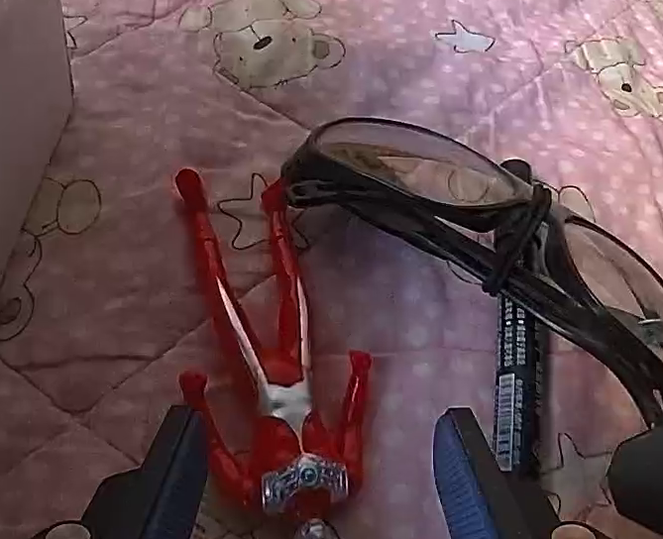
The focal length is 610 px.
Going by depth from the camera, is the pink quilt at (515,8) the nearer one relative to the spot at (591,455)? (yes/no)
No.
